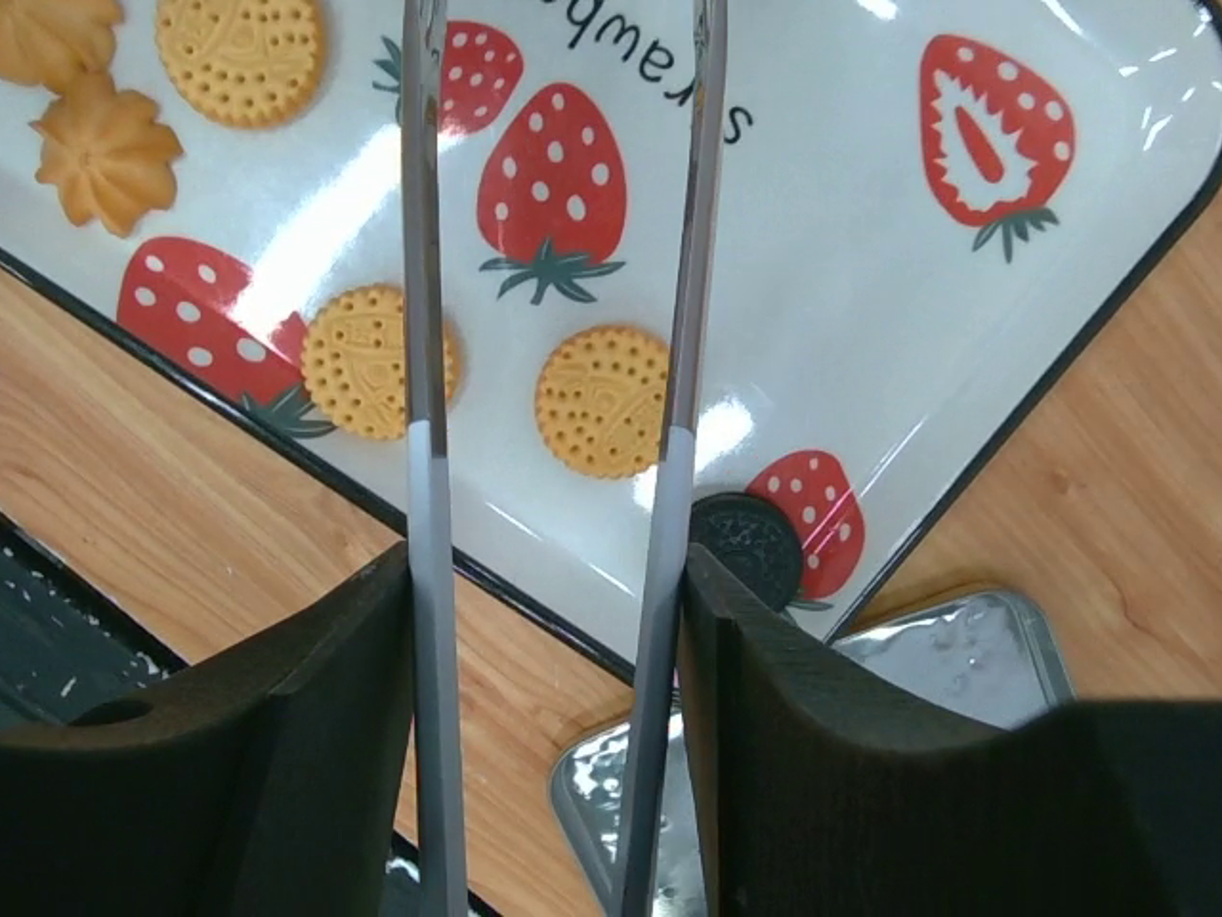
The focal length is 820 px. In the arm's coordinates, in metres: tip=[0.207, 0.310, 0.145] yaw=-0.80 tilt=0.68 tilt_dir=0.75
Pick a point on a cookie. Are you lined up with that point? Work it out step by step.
Cookie: at (602, 402)
Spot straight below the gripper: (559, 449)
Offset right in the image ≈ 0.013 m
Offset up in the image ≈ 0.015 m
Image right, in the arm's axes = (cos(yaw), sin(yaw)) = (cos(-0.80), sin(-0.80)) = (0.697, -0.717)
Image up, in the arm's axes = (-sin(yaw), cos(yaw)) = (0.717, 0.697)
Move = offset right × image right + offset up × image up = 0.013 × (0.697, -0.717) + 0.015 × (0.717, 0.697) = (0.020, 0.001) m
Goal = tip + move = (0.207, 0.310) + (0.020, 0.001) = (0.227, 0.311) m
Length of the move = √(0.020² + 0.001²) = 0.02002 m
Lined up (within 0.02 m)? 0.02002 ≥ 0.02, so no
